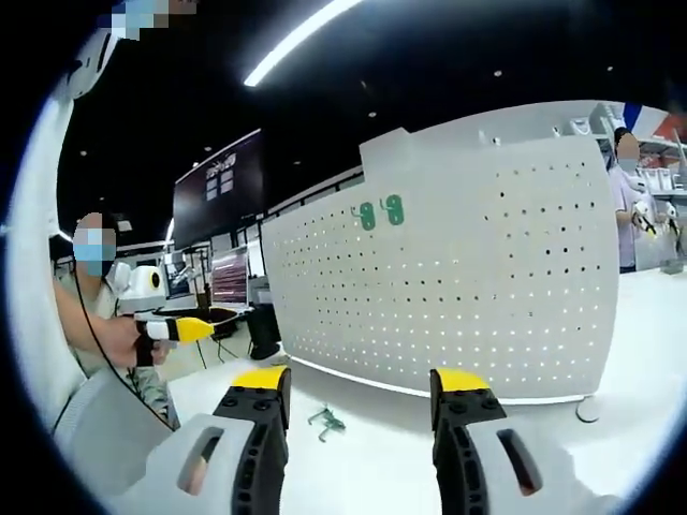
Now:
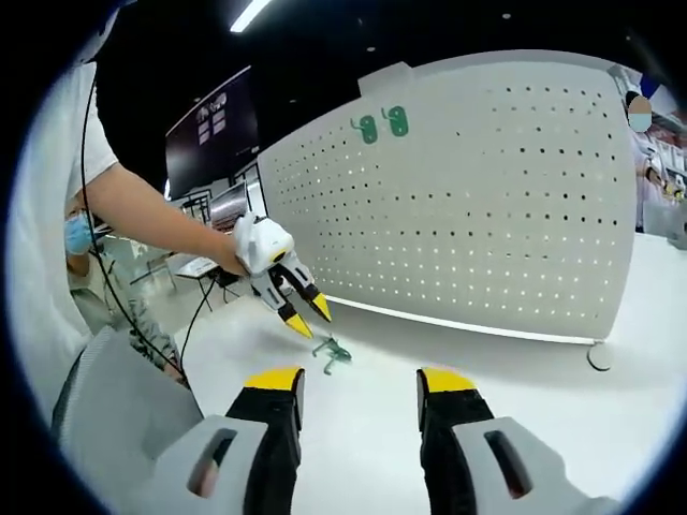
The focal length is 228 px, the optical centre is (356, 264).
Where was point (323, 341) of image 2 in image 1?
[318, 411]
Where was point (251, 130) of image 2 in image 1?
[257, 191]
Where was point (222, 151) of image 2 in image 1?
[228, 210]
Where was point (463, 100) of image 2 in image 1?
[456, 187]
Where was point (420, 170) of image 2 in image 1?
[414, 256]
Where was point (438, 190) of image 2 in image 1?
[430, 276]
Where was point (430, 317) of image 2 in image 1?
[422, 390]
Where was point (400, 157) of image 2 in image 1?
[396, 243]
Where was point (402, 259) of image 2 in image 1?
[395, 338]
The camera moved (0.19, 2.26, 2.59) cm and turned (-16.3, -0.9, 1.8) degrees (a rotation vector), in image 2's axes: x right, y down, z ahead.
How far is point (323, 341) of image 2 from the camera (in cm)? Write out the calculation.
Match in image 1: (318, 411)
Lens distortion: too large to triangulate
Estimated depth ≈ 36.6 cm
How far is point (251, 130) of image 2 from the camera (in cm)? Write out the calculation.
Match in image 1: (257, 191)
Lens distortion: too large to triangulate
Estimated depth ≈ 56.8 cm
